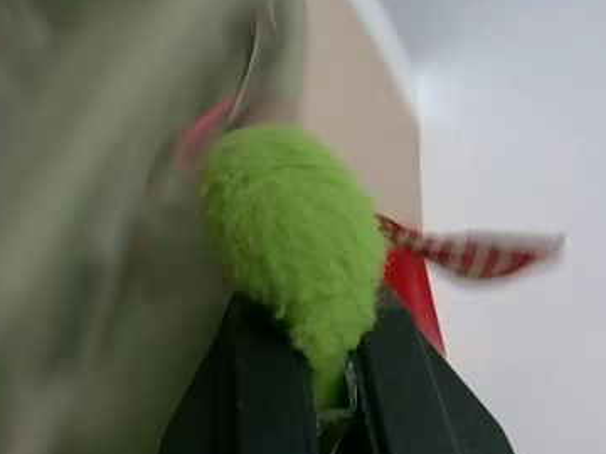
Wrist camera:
1. How far is the spot at (357, 241) from me, looking through this camera?
Around 3.0 inches.
2. Distance of the spot at (260, 189) relative to the spot at (357, 241)?
Around 0.5 inches.
3. Estimate how far from the lens the spot at (411, 374) is.
Around 2.8 inches.
4. Could you check if the spot at (342, 212) is closer to the camera than 6 inches? Write 1 for yes and 0 for no.
1
5. Camera-to-spot at (268, 190) range?
Around 3.0 inches.
6. Depth to the spot at (260, 189), please.
Around 3.0 inches.
7. Can you tell how far the spot at (302, 411) is from the camera?
Around 2.6 inches.
8. the depth at the spot at (305, 205)?
Around 3.0 inches.
